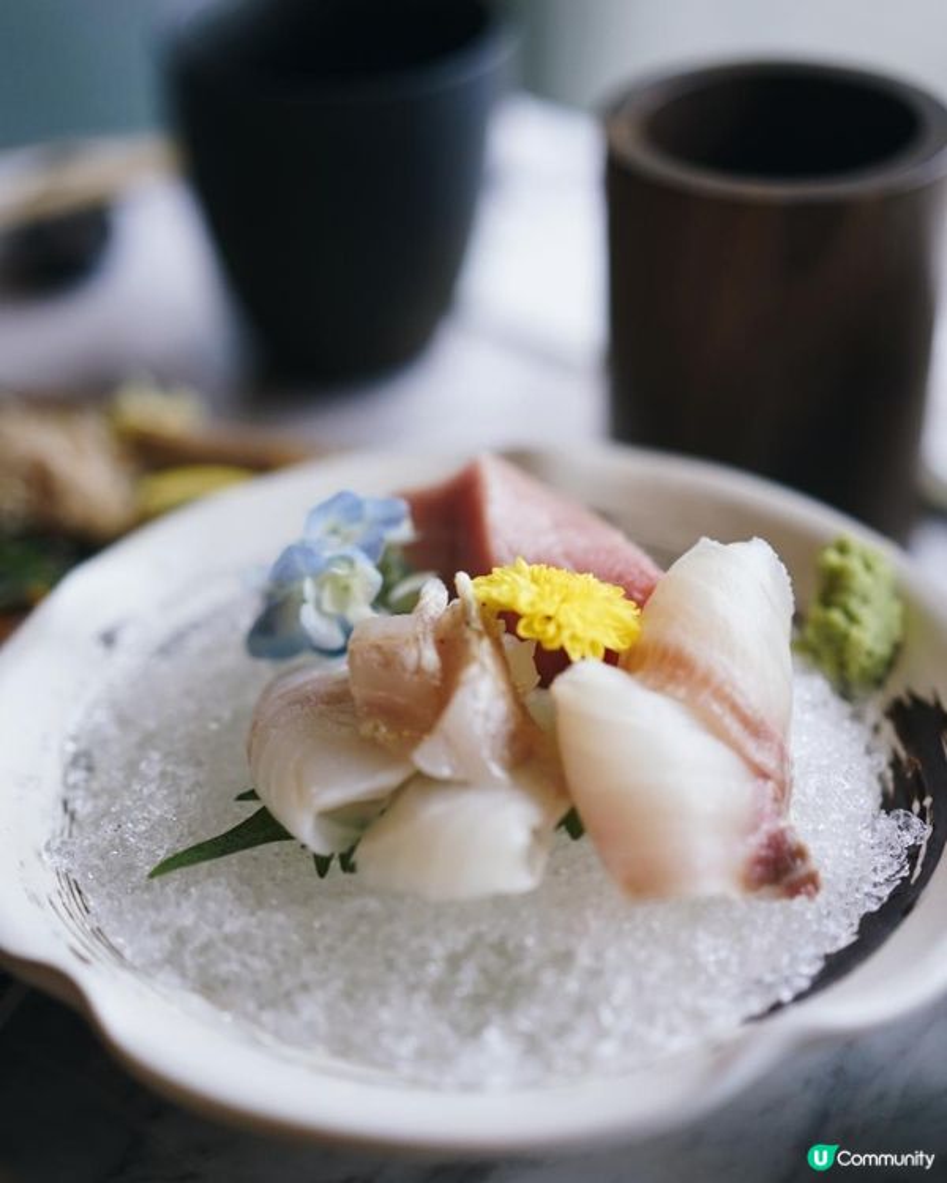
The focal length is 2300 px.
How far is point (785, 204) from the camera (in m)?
0.50
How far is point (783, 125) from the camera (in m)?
0.57
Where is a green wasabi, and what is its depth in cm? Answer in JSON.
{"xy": [854, 617], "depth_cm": 44.3}
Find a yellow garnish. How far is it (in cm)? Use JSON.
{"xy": [562, 608], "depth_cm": 38.6}
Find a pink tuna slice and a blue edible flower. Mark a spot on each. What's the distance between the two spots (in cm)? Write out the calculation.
Pink tuna slice: pixel (518, 529), depth ≈ 44.1 cm
Blue edible flower: pixel (329, 576), depth ≈ 42.3 cm
Difference in the image plane ≈ 3.6 cm
Depth difference = 44.1 - 42.3 = 1.8 cm
Straight-line distance = sqrt(difference in the image plane^2 + depth difference^2) = sqrt(3.6^2 + 1.8^2) = 4.0 cm
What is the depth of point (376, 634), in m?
0.39
